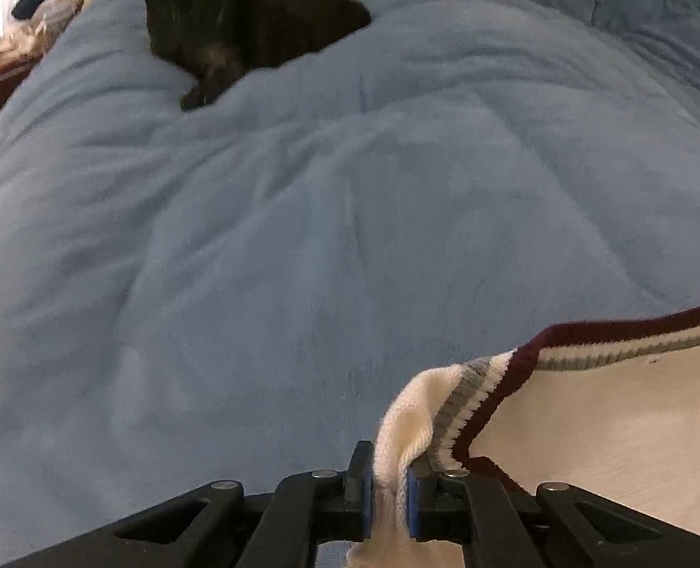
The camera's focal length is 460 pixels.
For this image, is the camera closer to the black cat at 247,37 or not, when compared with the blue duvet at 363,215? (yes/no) No
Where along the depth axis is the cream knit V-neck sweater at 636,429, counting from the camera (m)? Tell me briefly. The depth is 0.153 metres.
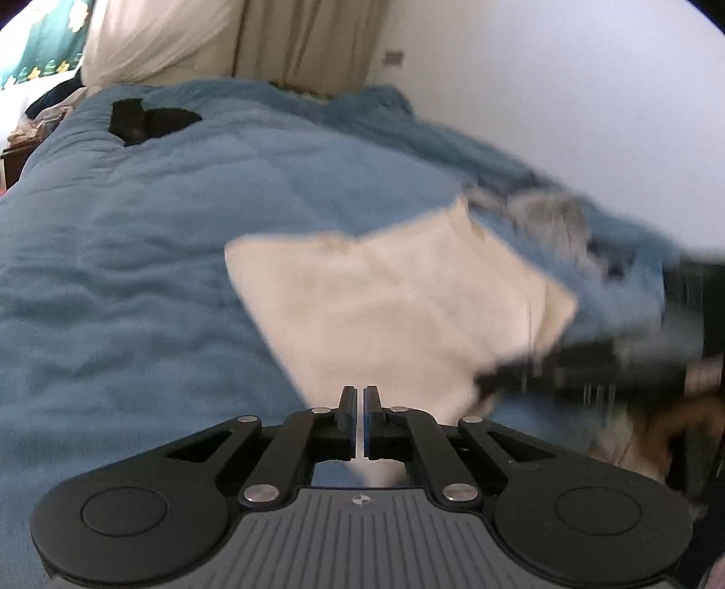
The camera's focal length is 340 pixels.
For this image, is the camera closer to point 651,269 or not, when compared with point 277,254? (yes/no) No
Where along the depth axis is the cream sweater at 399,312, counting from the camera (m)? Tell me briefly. The depth is 0.252 metres.
